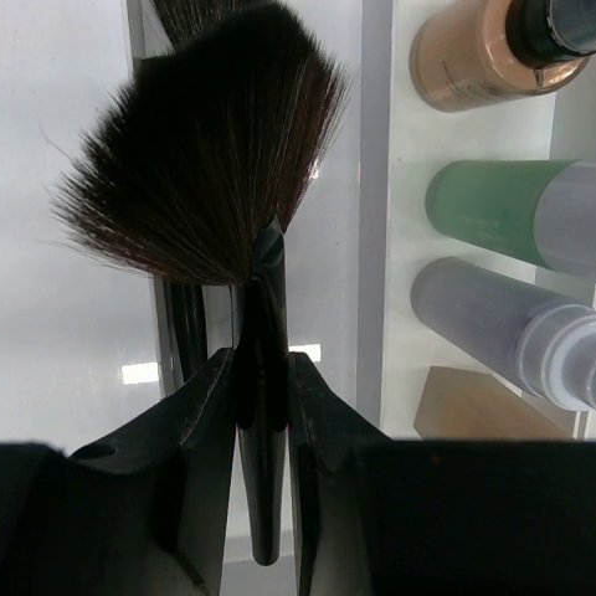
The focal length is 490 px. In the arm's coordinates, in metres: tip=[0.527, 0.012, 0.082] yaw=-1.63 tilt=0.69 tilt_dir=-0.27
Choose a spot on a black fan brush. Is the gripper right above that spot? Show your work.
Black fan brush: pixel (158, 216)
Spot straight below the gripper: (264, 361)
Error right in the picture ≈ -0.029 m
Error up in the picture ≈ 0.044 m
Picture right, in the arm's axes = (cos(yaw), sin(yaw)) = (cos(-1.63), sin(-1.63)) = (-0.059, -0.998)
Picture up, in the arm's axes = (-sin(yaw), cos(yaw)) = (0.998, -0.059)
Move = error right × picture right + error up × picture up = -0.029 × (-0.059, -0.998) + 0.044 × (0.998, -0.059) = (0.046, 0.026) m
Goal = tip + move = (0.527, 0.012) + (0.046, 0.026) = (0.573, 0.038) m
Length of the move = √(0.046² + 0.026²) = 0.053 m
Lined up (within 0.02 m)? 0.053 ≥ 0.02, so no
